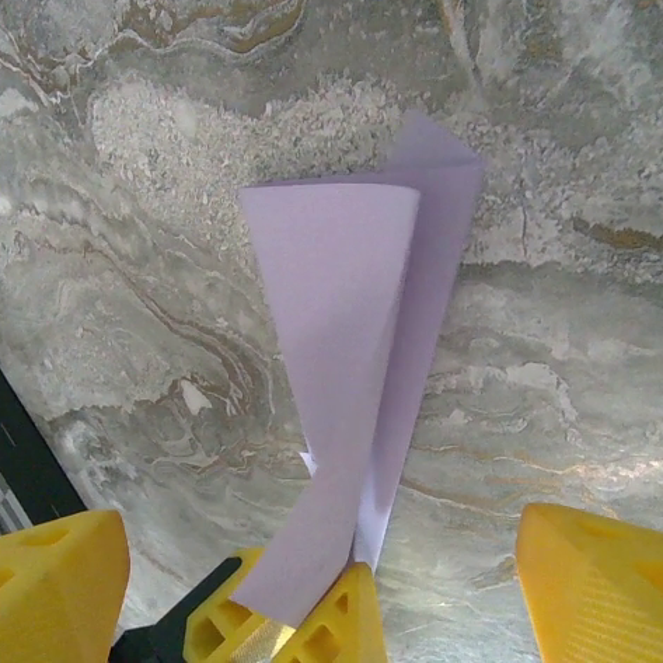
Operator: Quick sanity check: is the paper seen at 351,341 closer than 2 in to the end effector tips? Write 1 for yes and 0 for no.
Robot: 0
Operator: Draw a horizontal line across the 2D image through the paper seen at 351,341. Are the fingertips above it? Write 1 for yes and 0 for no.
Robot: 0
